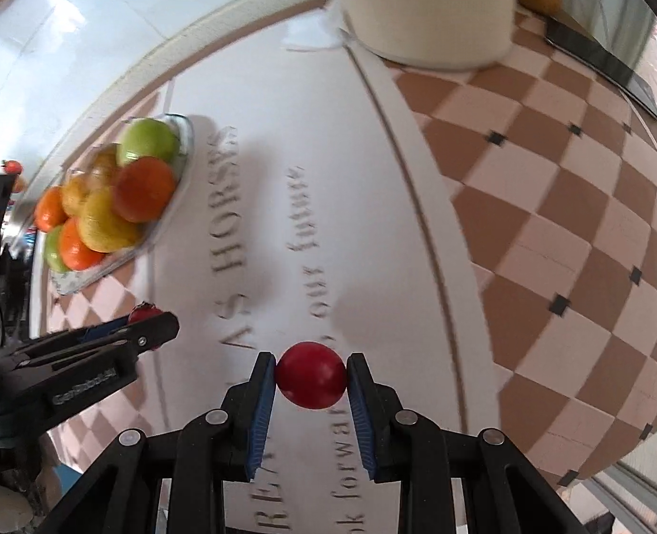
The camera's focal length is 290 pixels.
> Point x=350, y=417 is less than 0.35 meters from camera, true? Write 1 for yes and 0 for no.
1
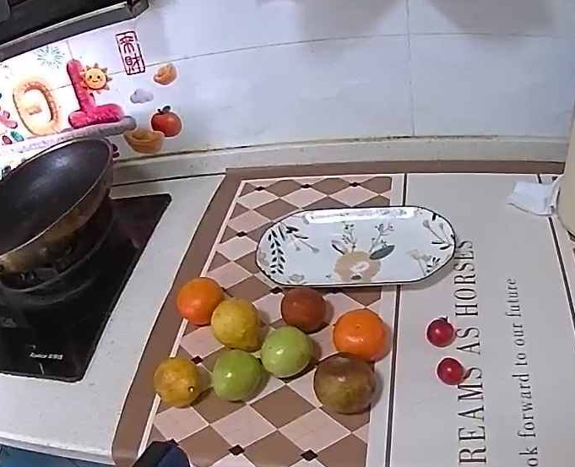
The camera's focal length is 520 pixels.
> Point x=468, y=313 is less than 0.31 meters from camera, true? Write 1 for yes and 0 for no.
0
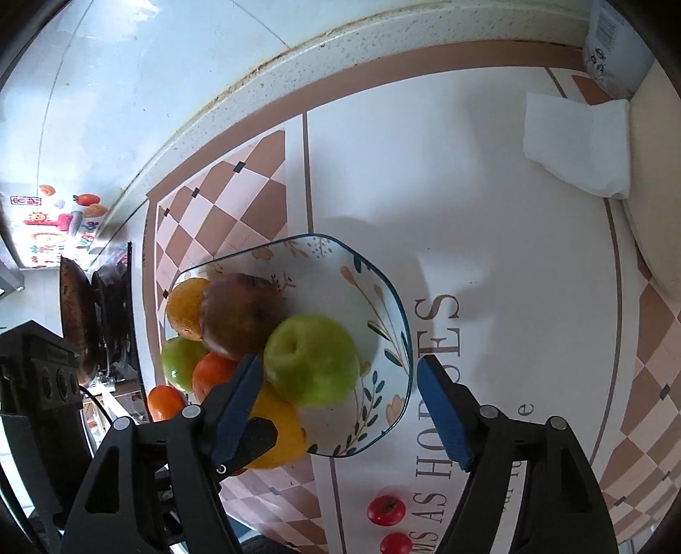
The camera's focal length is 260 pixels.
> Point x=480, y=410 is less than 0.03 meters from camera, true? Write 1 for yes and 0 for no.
0
